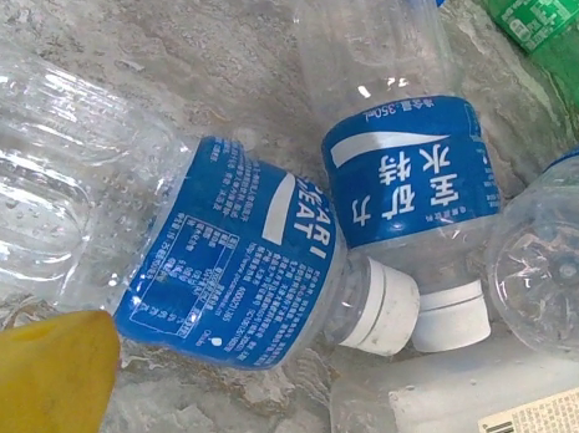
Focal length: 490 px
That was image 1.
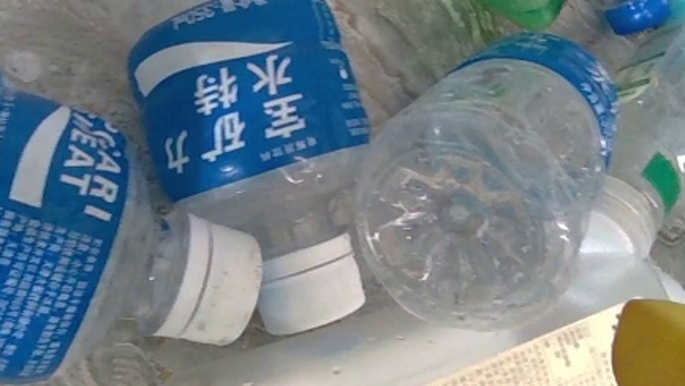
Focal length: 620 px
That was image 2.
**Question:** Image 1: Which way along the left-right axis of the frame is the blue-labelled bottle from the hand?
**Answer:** right

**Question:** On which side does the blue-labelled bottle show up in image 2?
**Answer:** left

